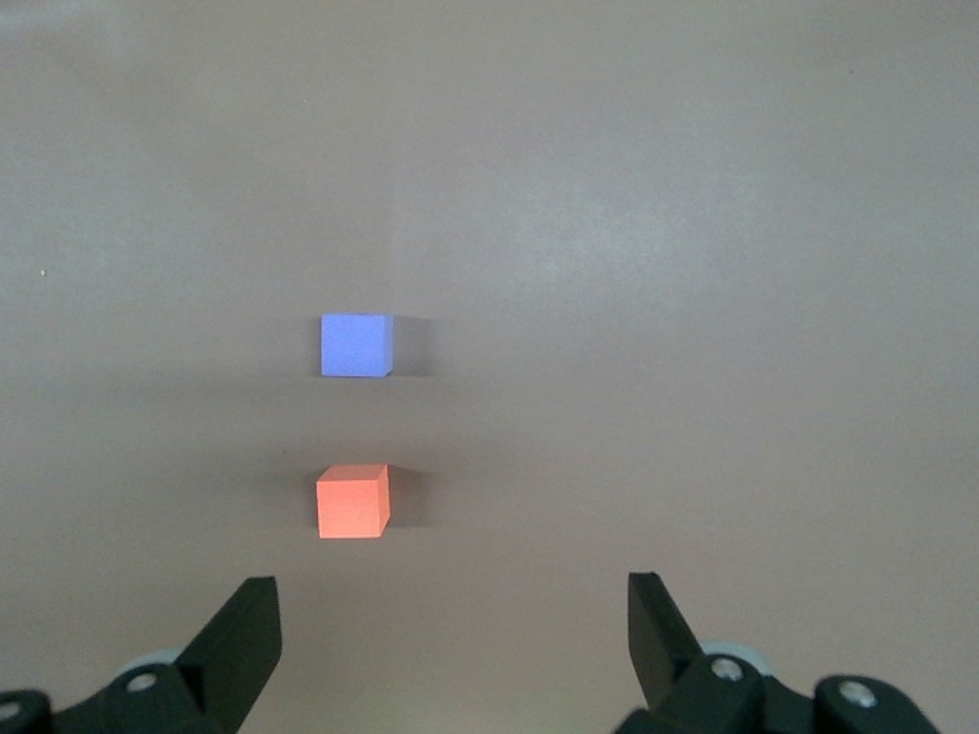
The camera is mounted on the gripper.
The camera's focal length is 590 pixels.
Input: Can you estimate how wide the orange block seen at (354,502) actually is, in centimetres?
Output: I'd put it at 7.5 cm.
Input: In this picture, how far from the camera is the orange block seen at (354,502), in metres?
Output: The depth is 0.597 m.
